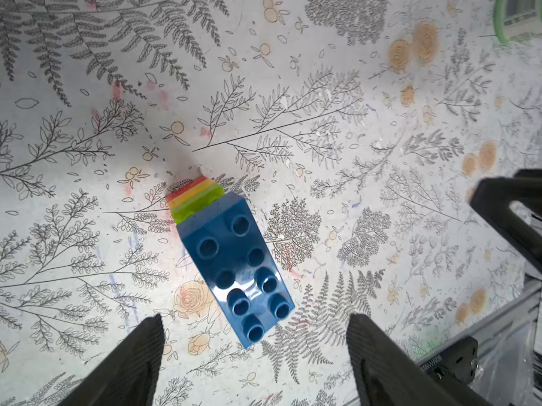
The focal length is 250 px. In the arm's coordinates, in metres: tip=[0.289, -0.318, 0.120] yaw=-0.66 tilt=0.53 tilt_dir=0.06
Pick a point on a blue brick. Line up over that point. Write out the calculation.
Blue brick: at (220, 235)
Going straight down, the gripper lands at: (236, 302)
Offset right in the image ≈ -0.006 m
Offset up in the image ≈ 0.027 m
Image right, in the arm's axes = (cos(yaw), sin(yaw)) = (cos(-0.66), sin(-0.66)) = (0.790, -0.613)
Image up, in the arm's axes = (-sin(yaw), cos(yaw)) = (0.613, 0.790)
Move = offset right × image right + offset up × image up = -0.006 × (0.790, -0.613) + 0.027 × (0.613, 0.790) = (0.012, 0.025) m
Target = tip + move = (0.289, -0.318) + (0.012, 0.025) = (0.301, -0.293) m
Distance to move = √(0.012² + 0.025²) = 0.028 m
Lined up already (within 0.02 m)? 0.028 ≥ 0.02, so no
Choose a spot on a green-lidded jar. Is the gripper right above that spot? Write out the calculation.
Green-lidded jar: at (540, 6)
Going straight down, the gripper lands at: (236, 302)
Offset right in the image ≈ 0.357 m
Offset up in the image ≈ 0.200 m
Image right, in the arm's axes = (cos(yaw), sin(yaw)) = (cos(-0.66), sin(-0.66)) = (0.790, -0.613)
Image up, in the arm's axes = (-sin(yaw), cos(yaw)) = (0.613, 0.790)
Move = offset right × image right + offset up × image up = 0.357 × (0.790, -0.613) + 0.200 × (0.613, 0.790) = (0.405, -0.061) m
Target = tip + move = (0.289, -0.318) + (0.405, -0.061) = (0.694, -0.379) m
Distance to move = √(0.405² + (-0.061)²) = 0.410 m
Lined up (within 0.02 m)? 0.410 ≥ 0.02, so no
